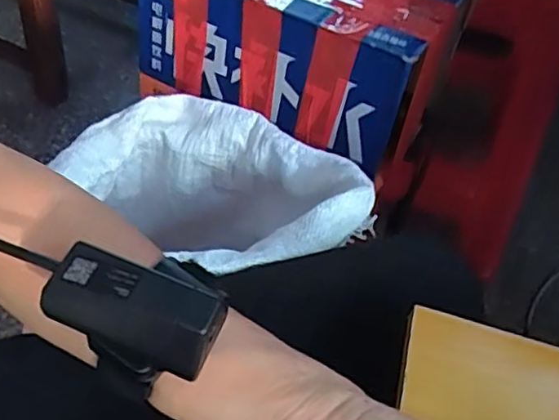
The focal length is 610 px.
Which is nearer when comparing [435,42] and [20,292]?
[20,292]

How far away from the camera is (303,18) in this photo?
0.617 meters

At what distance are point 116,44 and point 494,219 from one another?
2.951ft

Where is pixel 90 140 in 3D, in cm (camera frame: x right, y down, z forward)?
(-18.2, -6.6, 58.0)

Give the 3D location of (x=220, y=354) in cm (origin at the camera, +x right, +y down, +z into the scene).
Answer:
(-2.6, 6.3, 26.5)

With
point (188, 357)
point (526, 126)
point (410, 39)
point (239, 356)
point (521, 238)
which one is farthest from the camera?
point (521, 238)

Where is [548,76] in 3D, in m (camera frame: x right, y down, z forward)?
(0.387, -0.193, 0.904)

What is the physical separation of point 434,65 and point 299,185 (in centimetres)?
24.2

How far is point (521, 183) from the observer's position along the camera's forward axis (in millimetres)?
1015

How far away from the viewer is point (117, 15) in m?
1.376

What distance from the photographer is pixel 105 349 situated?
246mm

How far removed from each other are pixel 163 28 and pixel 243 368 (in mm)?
536

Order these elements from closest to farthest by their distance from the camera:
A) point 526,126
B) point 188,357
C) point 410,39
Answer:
point 188,357, point 410,39, point 526,126

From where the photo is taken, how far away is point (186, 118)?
0.613m

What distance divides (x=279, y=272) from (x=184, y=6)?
38.2cm

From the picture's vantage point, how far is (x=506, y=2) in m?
0.809

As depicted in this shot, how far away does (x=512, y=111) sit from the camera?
0.950m

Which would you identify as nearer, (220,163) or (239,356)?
(239,356)

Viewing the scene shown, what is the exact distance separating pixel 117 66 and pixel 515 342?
1.192 m

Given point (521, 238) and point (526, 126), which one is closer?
point (526, 126)

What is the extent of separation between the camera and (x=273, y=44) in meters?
0.639

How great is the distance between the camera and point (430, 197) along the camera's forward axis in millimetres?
1019

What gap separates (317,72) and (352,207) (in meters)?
0.213
